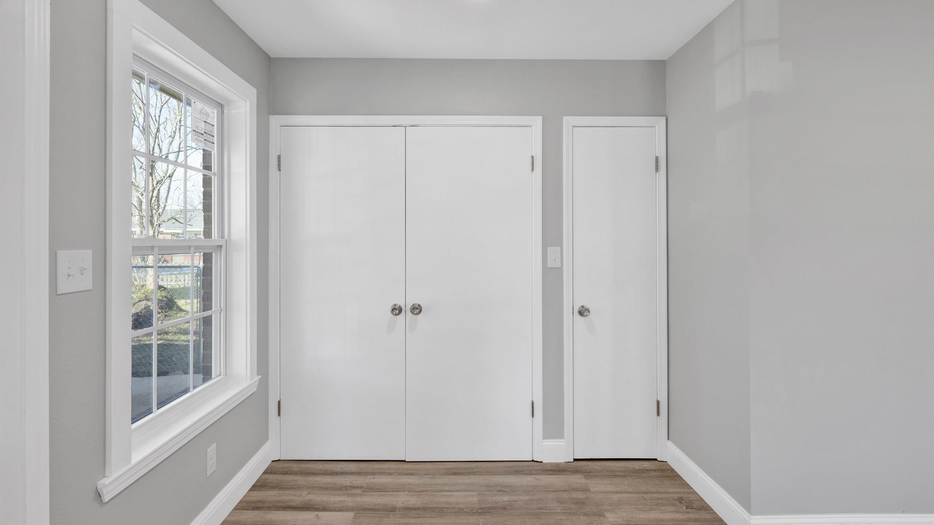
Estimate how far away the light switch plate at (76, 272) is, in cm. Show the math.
Edge pixels: (74, 250), (74, 292)
Actual size: about 12.5 cm
Size in pixels = 292 - 250 = 42 px
Focal length: about 460 px
Distance from the camera = focal length * actual size / size in pixels = 460 * 12.5 / 42 = 136.9 cm
